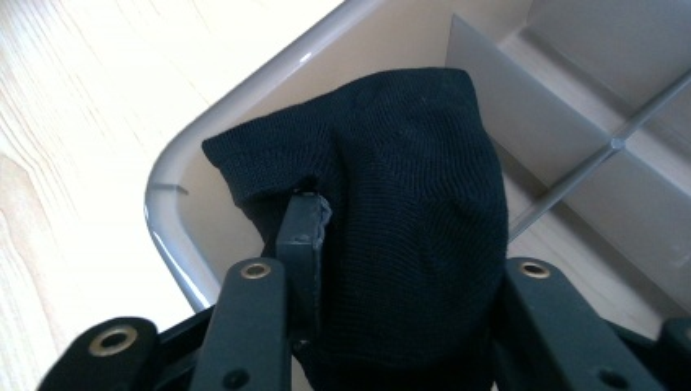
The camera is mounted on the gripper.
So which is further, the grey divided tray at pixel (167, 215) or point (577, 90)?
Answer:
Point (577, 90).
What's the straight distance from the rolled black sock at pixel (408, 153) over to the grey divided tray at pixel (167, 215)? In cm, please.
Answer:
6.6 centimetres.
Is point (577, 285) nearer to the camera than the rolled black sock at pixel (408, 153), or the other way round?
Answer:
The rolled black sock at pixel (408, 153).
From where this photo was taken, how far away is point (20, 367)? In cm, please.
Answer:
17.4 centimetres.
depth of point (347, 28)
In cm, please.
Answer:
10.5 centimetres.
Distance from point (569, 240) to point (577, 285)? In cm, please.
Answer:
1.9 centimetres.
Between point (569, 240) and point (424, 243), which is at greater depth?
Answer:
Point (569, 240).
